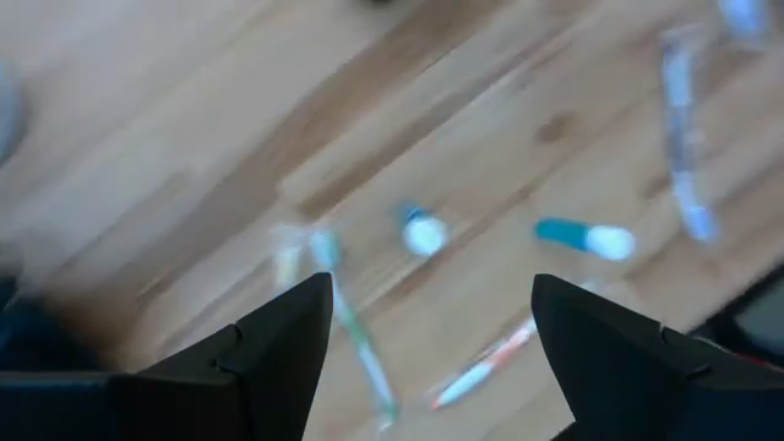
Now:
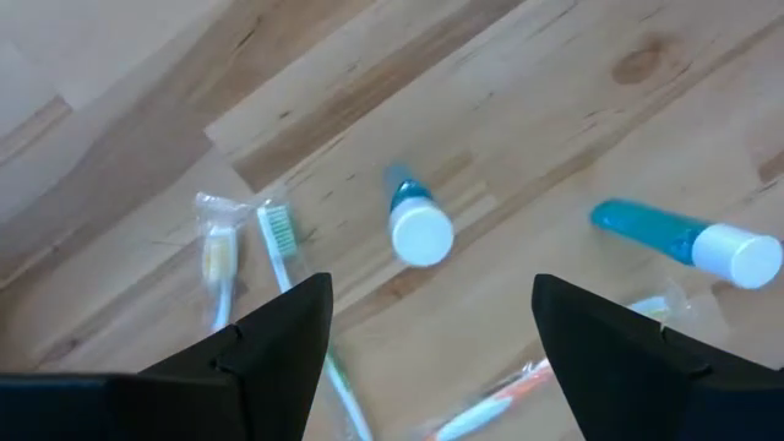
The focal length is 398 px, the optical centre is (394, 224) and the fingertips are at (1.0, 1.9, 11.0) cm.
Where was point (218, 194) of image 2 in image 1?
[286, 225]
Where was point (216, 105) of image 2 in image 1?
[288, 166]
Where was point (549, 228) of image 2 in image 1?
[508, 239]
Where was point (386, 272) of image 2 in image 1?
[400, 274]
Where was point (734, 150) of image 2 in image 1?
[622, 180]
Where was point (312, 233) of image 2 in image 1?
[349, 249]
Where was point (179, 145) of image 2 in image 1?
[260, 195]
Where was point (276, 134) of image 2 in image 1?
[325, 184]
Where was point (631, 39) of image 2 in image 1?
[546, 116]
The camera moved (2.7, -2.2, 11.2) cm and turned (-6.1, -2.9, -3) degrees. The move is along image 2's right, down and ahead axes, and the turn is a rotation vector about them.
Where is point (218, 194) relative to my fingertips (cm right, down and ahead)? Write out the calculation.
In image 1: (286, 225)
Lens distortion: small
Corrected for the turn = (286, 225) rotated by (6.1, 2.9, 3) degrees = (308, 178)
Shift in x = 308 − 218 = 90 px
Pixels from centre = 308 − 394 = -86 px
Depth = (focal length × move right − pixels from centre × move ahead) ÷ shift = (398 × 2.7 − (-86) × 11.2) ÷ 90 = (1074.6 − (-963.2)) ÷ 90 = 2037.8 ÷ 90 = 22.6 cm
Right of the camera = (x − centre x) × depth ÷ focal length = (218 − 394) × 22.6 ÷ 398 = -10.0 cm
Down from the camera = (y − centre y) × depth ÷ focal length = (194 − 224) × 22.6 ÷ 398 = -1.7 cm
From the fingertips = (right, down, depth) − fingertips = (-10.0, -1.7, 22.6) − (1.0, 1.9, 11.0) = (-11.0, -3.6, 11.6) cm
Would the fingertips close on that exact spot? no
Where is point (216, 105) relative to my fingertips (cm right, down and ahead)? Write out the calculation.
In image 1: (288, 166)
Lens distortion: small
Corrected for the turn = (288, 166) rotated by (6.1, 2.9, 3) degrees = (312, 118)
Shift in x = 312 − 216 = 96 px
Pixels from centre = 312 − 394 = -82 px
Depth = (focal length × move right − pixels from centre × move ahead) ÷ shift = (398 × 2.7 − (-82) × 11.2) ÷ 96 = (1074.6 − (-918.4)) ÷ 96 = 1993 ÷ 96 = 20.8 cm
Right of the camera = (x − centre x) × depth ÷ focal length = (216 − 394) × 20.8 ÷ 398 = -9.3 cm
Down from the camera = (y − centre y) × depth ÷ focal length = (105 − 224) × 20.8 ÷ 398 = -6.2 cm
From the fingertips = (right, down, depth) − fingertips = (-9.3, -6.2, 20.8) − (1.0, 1.9, 11.0) = (-10.3, -8.1, 9.8) cm
Would the fingertips close on that exact spot? no
